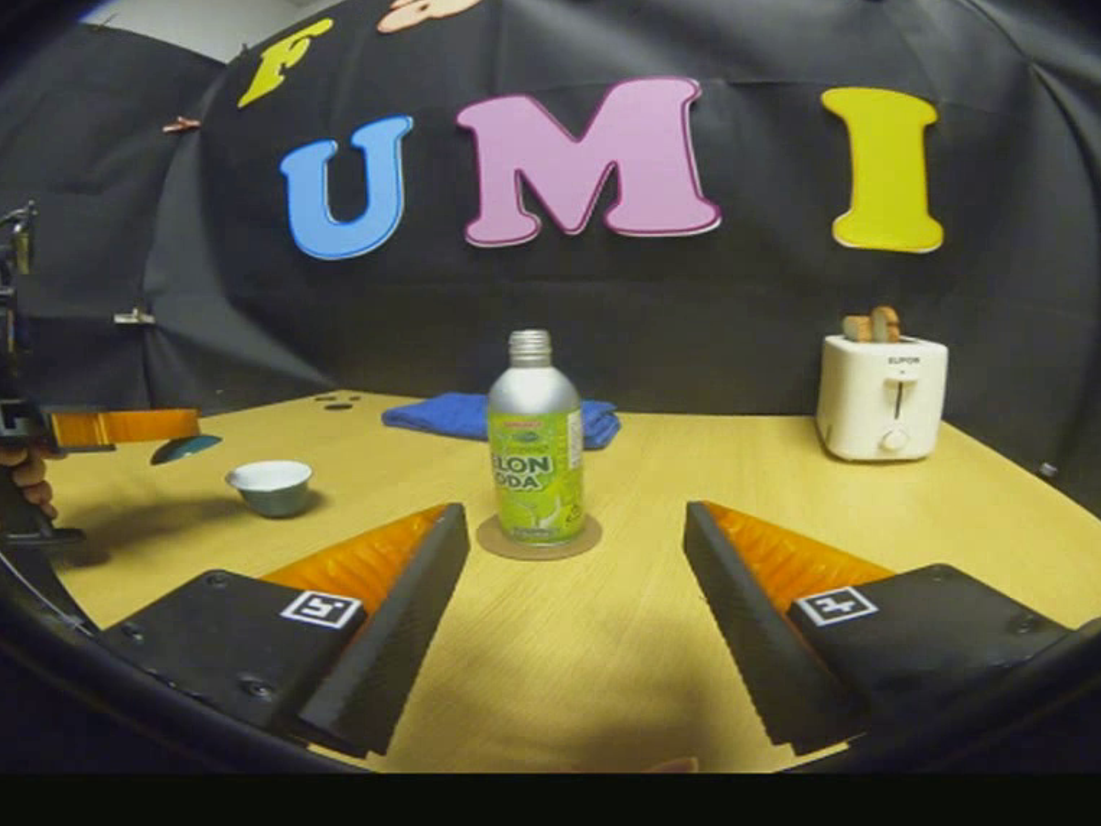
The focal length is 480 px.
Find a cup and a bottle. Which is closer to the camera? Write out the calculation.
Cup: pixel (279, 493), depth ≈ 34.4 cm
Bottle: pixel (536, 409), depth ≈ 31.1 cm
Compare the depths: 31.1 < 34.4
Answer: bottle
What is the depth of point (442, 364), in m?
0.797
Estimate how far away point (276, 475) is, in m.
0.390
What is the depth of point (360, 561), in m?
0.106
